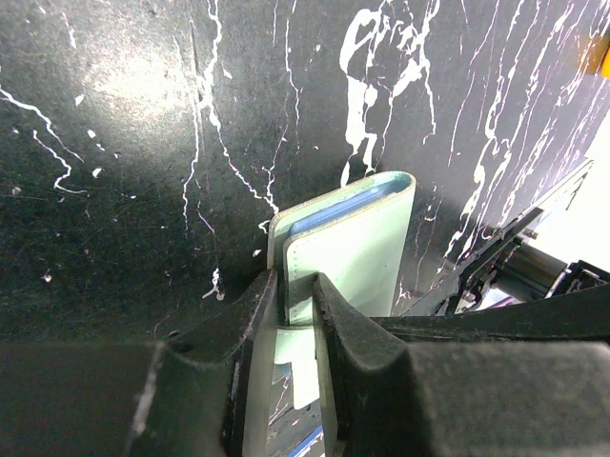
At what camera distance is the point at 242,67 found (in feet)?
0.328

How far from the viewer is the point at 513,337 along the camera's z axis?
13.5cm

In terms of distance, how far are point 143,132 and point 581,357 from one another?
0.092m

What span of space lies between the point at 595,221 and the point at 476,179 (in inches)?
19.65

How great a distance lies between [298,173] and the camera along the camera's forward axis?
13.6 cm

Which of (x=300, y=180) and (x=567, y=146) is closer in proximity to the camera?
(x=300, y=180)

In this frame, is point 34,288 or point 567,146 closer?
point 34,288

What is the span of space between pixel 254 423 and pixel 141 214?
0.060 m

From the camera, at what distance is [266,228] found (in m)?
0.137

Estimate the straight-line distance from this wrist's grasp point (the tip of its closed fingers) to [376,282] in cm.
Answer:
5.3

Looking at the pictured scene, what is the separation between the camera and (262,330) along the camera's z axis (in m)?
0.093

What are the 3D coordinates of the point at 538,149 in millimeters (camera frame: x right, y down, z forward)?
(226, -76, 347)

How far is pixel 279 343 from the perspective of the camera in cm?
15.4

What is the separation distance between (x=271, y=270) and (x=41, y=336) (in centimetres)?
7.5

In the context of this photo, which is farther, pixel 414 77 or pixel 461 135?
pixel 461 135

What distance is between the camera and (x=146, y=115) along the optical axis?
0.291 ft

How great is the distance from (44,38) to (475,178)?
26.0cm

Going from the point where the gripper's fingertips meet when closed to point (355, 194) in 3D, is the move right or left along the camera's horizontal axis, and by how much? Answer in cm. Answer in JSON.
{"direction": "right", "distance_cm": 2.6}

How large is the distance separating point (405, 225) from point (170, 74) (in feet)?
0.413

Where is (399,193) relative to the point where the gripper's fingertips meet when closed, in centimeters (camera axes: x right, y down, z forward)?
(4.6, -3.5, 1.4)

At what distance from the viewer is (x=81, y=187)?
3.40 inches

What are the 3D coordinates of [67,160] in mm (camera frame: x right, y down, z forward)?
(-51, -16, 82)

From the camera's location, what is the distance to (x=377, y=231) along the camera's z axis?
0.163 meters

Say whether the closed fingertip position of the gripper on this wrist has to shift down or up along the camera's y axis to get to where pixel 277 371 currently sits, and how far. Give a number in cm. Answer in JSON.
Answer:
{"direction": "down", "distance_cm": 5.5}

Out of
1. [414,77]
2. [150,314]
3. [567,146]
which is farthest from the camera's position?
[567,146]

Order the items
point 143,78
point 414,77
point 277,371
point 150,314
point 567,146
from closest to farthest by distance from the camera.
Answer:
point 143,78 → point 150,314 → point 414,77 → point 277,371 → point 567,146

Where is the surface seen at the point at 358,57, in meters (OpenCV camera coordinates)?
(0.021, -0.060, 0.129)
